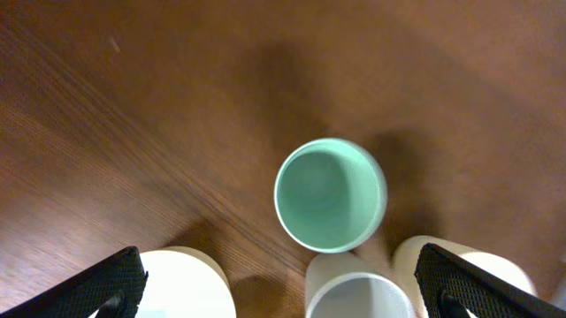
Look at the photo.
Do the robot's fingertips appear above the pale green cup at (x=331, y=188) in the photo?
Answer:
No.
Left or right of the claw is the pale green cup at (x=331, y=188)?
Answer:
I'm going with right.
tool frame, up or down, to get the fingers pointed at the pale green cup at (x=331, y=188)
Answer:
It's down in the gripper's frame.
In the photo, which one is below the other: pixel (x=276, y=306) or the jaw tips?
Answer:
Pixel (x=276, y=306) appears below the jaw tips in the photo.
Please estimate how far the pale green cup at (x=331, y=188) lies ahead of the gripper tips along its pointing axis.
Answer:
About 0.155 metres, forward only.
